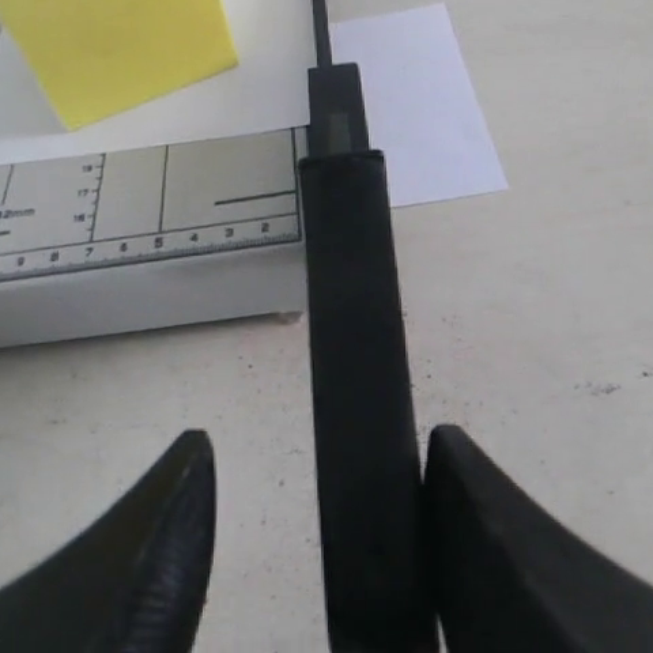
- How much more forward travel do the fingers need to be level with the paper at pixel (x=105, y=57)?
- ~0.112 m.
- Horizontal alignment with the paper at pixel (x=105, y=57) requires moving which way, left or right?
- Left.
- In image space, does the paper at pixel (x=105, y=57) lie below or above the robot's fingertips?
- Above.
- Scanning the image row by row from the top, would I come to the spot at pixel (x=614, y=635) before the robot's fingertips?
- No.
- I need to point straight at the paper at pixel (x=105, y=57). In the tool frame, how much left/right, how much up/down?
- Left by 0.062 m / up by 0.069 m.
